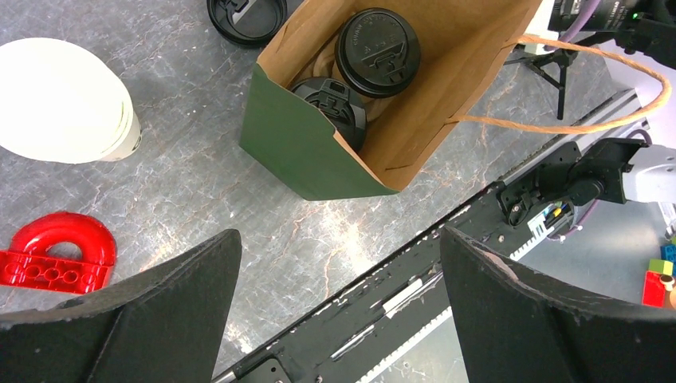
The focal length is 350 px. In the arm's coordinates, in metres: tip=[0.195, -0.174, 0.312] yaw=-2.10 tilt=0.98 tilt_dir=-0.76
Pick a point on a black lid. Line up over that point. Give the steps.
Black lid: pixel (376, 45)
Where the gripper would land: (264, 220)
Offset right in the image: about 0.094 m
Offset up in the image: about 0.176 m
Image right, in the arm's axes = (cos(yaw), sin(yaw)) = (cos(-2.10), sin(-2.10)) = (-0.505, -0.863)
Image up, in the arm's axes = (-sin(yaw), cos(yaw)) = (0.863, -0.505)
Move = offset right * image right + offset up * image up = 0.094 * (-0.505, -0.863) + 0.176 * (0.863, -0.505) = (0.104, -0.170) m
Target = tip + move = (0.195, -0.174) + (0.104, -0.170) = (0.299, -0.344) m
Length of the move = sqrt(0.104^2 + (-0.170)^2) = 0.199 m
Lined up already (within 0.02 m)? 0.199 >= 0.02, so no
